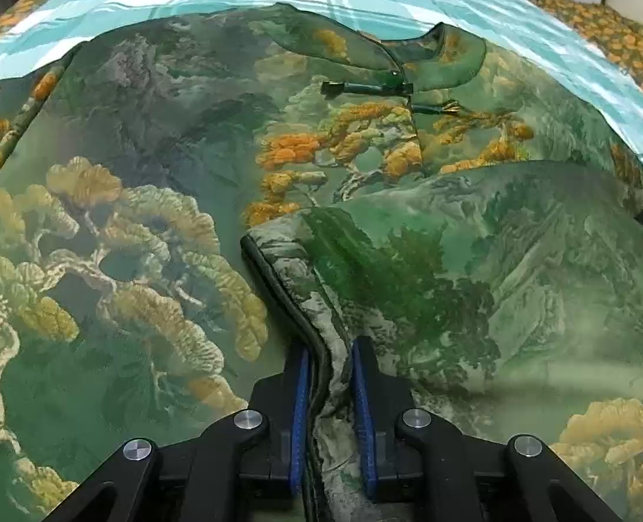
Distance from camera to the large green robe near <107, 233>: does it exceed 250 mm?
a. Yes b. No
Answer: b
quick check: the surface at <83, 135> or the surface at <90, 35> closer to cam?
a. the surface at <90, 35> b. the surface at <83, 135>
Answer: b
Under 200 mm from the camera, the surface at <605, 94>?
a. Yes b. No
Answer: b
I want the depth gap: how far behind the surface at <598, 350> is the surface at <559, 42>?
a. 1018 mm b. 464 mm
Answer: b
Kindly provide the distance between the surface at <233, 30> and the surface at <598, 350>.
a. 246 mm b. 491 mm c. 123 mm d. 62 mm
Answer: a
